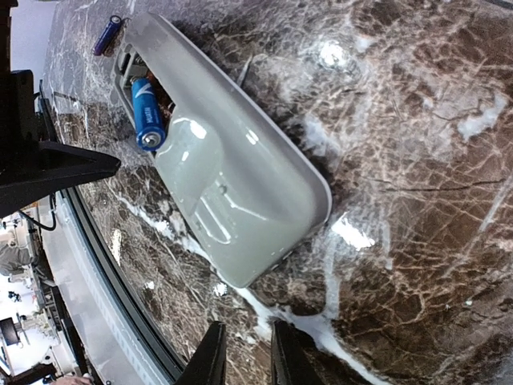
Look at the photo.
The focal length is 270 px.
1. Should the gripper go up or down in the onboard camera view so it's aimed squarely at the battery at <150, 132>?
up
2. I need to center on the battery at <150, 132>. Shift left or right?
left
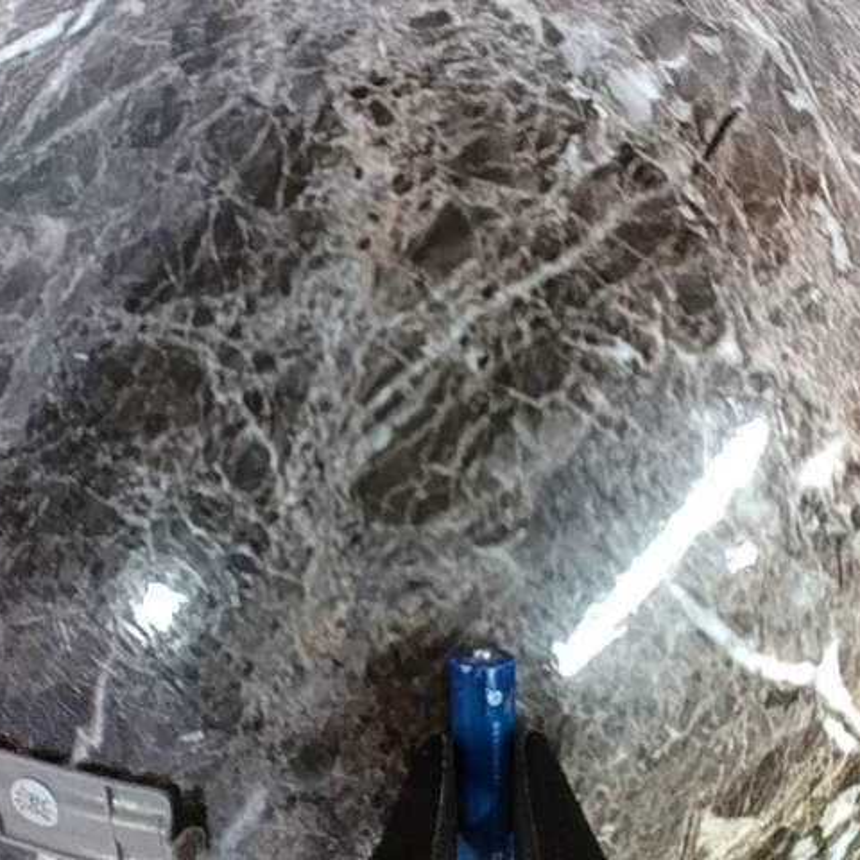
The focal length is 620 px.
3. Should the gripper go up or down in the onboard camera view so it's aimed squarely at the blue battery?
up
4. I need to center on the small grey battery cover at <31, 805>. Shift left or right?
left
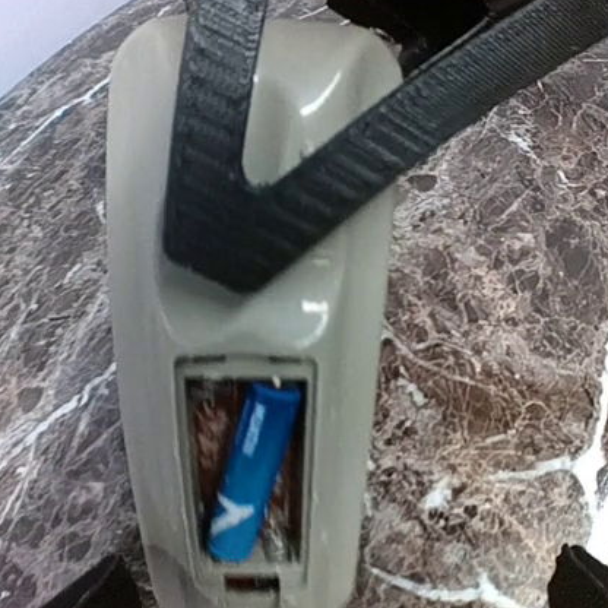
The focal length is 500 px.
5. Should the gripper go up or down in the onboard camera view so it's aimed squarely at the battery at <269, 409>?
up
6. I need to center on the battery. Shift left or right?
left
